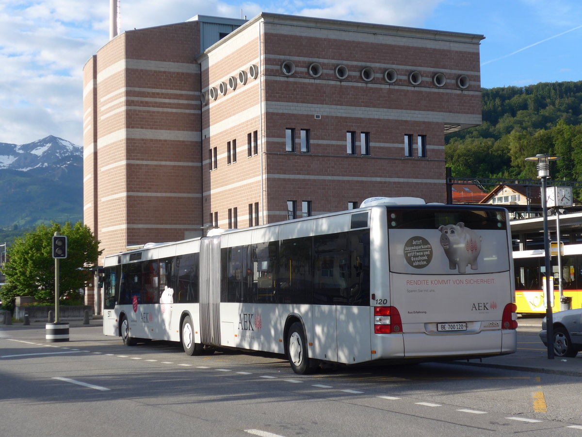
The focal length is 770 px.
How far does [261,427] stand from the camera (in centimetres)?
862

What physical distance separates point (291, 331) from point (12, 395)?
200 inches

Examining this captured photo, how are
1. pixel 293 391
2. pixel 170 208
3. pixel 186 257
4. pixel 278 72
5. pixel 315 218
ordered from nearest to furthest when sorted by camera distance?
pixel 293 391 < pixel 315 218 < pixel 186 257 < pixel 278 72 < pixel 170 208

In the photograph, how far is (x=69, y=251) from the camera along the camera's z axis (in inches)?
2004

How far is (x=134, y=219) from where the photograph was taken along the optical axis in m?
49.6

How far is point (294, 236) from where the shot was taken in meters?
14.6

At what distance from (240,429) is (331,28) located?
36.3 meters

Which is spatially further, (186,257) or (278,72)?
(278,72)

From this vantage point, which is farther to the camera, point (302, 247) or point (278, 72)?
point (278, 72)

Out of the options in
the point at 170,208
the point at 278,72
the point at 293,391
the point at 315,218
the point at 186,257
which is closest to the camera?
the point at 293,391

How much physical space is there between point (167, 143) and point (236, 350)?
33776 mm

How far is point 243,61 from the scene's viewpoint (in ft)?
142

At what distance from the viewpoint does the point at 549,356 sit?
15.2 metres

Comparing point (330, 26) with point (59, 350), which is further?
point (330, 26)

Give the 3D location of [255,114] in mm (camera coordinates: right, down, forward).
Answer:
(-1904, -5632, 41938)

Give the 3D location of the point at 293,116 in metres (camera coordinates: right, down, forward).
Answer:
(0.12, -5.47, 41.72)

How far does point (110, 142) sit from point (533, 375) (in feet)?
138

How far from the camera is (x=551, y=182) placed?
49344mm

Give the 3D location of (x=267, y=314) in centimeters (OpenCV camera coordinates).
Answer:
(-47, 191, 1540)

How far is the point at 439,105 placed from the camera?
4503 cm

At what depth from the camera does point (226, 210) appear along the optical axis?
4647 centimetres

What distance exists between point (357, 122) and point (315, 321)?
100 feet

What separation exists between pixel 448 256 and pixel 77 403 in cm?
607
